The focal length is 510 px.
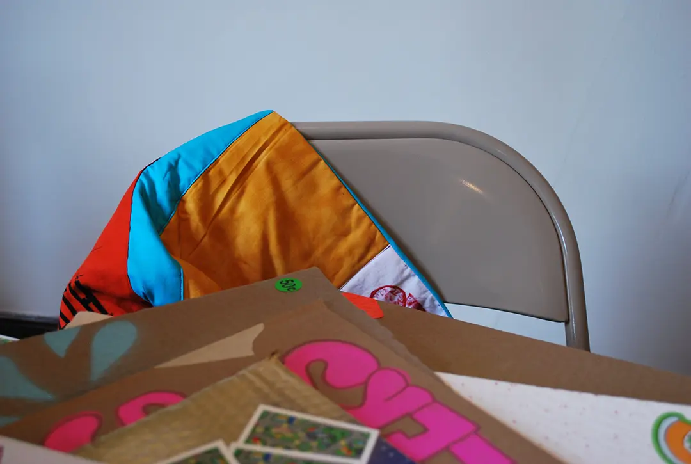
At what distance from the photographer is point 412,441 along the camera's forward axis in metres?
0.23

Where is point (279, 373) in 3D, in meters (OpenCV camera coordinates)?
(-0.03, 0.07, 0.26)

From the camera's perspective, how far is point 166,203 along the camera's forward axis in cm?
61

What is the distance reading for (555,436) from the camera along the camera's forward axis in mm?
248

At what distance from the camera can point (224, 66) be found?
3.58 feet

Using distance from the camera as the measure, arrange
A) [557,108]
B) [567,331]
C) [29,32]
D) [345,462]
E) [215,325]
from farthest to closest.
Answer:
[29,32], [557,108], [567,331], [215,325], [345,462]

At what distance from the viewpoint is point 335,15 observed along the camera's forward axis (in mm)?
1009

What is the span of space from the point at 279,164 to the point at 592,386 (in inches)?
19.3

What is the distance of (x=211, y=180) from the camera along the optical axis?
2.16 feet

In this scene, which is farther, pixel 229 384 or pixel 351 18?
pixel 351 18

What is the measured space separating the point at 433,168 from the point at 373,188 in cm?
8

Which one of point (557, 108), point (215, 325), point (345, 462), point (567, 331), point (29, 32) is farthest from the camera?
point (29, 32)

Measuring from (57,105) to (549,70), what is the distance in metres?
1.09

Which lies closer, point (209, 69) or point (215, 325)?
point (215, 325)

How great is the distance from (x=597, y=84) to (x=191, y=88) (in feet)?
2.72

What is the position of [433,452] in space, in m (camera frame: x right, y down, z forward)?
(0.04, 0.10, 0.22)

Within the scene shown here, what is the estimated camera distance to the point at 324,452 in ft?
0.68

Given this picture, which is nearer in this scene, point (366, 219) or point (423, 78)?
point (366, 219)

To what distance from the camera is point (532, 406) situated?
27 cm

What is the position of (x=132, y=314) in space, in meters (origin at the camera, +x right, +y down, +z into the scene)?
(-0.13, 0.05, 0.32)

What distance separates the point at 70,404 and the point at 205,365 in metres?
0.06

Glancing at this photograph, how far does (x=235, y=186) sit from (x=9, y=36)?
892 millimetres

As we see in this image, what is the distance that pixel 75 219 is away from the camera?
1296 mm
